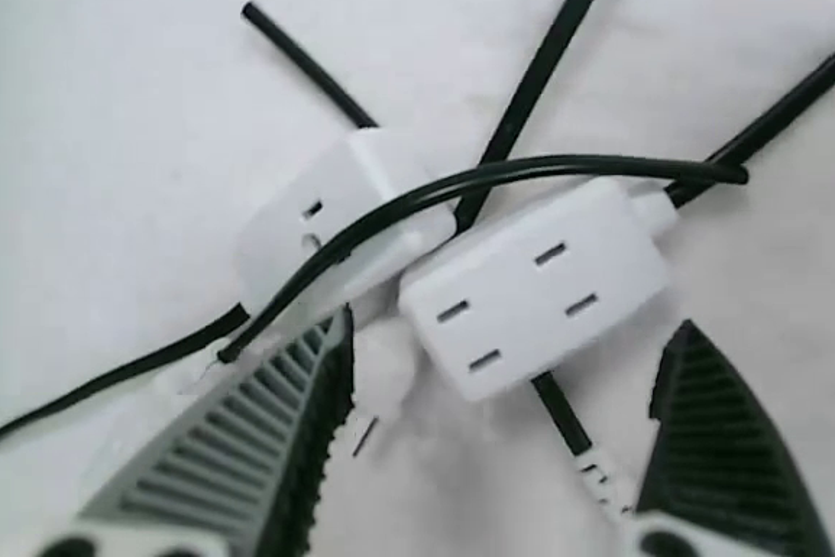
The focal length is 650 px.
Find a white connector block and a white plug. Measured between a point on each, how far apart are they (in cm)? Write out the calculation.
White connector block: at (372, 167), depth ≈ 15.2 cm
White plug: at (530, 285), depth ≈ 13.7 cm
Offset across the image ≈ 4.2 cm
Depth offset = 15.2 - 13.7 = 1.5 cm
Total distance = √(offset across the image² + depth offset²) = √(4.2² + 1.5²) = 4.5 cm
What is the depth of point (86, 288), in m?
0.216
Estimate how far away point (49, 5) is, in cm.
20.6
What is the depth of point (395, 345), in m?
0.179
